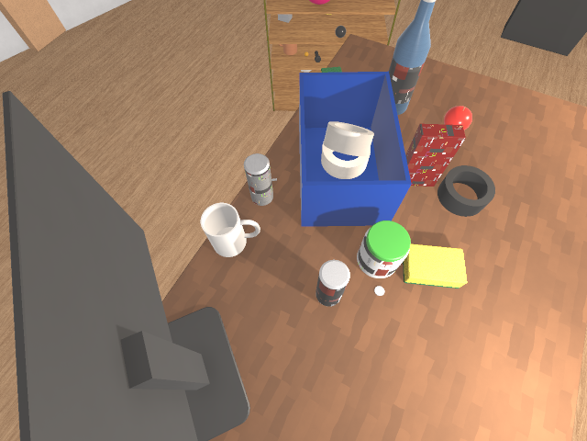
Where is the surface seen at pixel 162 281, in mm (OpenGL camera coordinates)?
(-637, -297, -1624)

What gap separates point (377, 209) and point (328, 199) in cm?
11.1

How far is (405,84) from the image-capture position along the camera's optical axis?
0.82m

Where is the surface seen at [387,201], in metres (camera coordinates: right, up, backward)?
(0.187, 0.037, -0.665)

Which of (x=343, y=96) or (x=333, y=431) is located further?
(x=343, y=96)

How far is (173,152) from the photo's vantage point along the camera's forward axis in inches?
78.10

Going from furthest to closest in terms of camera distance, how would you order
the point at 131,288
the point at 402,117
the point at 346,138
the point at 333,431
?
the point at 402,117, the point at 346,138, the point at 333,431, the point at 131,288

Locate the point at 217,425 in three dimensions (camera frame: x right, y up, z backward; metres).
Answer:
(-0.131, -0.355, -0.577)

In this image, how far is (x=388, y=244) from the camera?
0.62 meters

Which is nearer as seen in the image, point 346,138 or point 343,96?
point 346,138

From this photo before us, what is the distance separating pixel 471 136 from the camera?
0.88 meters

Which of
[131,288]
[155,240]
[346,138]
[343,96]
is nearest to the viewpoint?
[131,288]

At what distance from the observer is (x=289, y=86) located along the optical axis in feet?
6.54

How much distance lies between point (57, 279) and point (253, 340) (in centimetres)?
40.8

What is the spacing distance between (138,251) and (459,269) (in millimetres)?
614

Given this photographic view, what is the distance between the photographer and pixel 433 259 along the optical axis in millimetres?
680

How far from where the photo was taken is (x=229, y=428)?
0.57m

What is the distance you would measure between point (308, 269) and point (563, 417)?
1.703 feet

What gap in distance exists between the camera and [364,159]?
0.78m

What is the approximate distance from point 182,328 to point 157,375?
0.908ft

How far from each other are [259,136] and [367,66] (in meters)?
1.12

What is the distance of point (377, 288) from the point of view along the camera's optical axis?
2.272 ft
